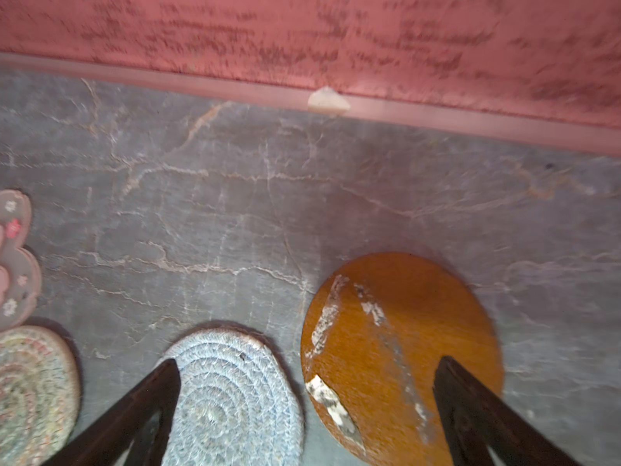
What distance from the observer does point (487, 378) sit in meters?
0.14

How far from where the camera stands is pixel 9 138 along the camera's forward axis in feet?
0.80

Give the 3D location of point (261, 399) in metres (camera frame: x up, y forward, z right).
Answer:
(-0.095, 0.162, -0.031)

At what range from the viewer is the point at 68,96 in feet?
0.81

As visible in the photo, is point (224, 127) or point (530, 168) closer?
point (530, 168)

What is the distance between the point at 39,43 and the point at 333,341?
0.42 metres

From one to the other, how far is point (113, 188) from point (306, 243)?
0.564 feet

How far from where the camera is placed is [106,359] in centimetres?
18.4

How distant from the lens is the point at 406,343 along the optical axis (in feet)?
0.51

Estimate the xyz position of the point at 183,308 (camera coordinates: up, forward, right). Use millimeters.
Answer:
(-50, 185, -91)

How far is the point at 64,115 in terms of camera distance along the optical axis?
241 mm

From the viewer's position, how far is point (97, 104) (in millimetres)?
238

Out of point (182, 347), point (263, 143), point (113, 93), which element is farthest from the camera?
point (113, 93)

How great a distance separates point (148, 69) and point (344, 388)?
1.039ft

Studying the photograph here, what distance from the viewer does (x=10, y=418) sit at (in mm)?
183

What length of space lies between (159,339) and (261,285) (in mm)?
80

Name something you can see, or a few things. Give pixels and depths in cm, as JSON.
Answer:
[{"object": "scuffed brown coaster", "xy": [398, 330], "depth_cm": 15.7}]

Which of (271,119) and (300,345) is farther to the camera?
(271,119)
